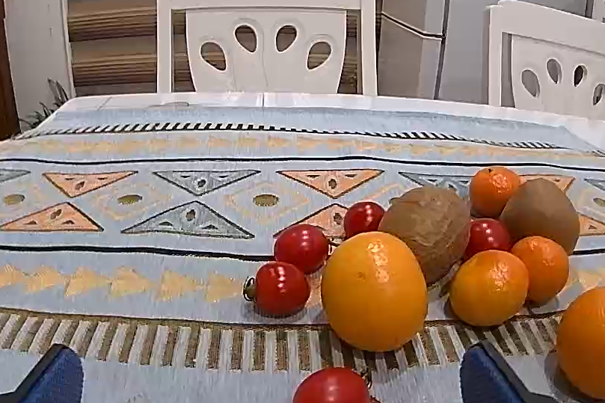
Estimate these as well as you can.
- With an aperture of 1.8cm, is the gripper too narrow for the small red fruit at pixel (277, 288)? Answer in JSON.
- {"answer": true}
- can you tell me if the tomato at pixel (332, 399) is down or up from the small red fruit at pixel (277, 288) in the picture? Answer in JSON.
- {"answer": "down"}
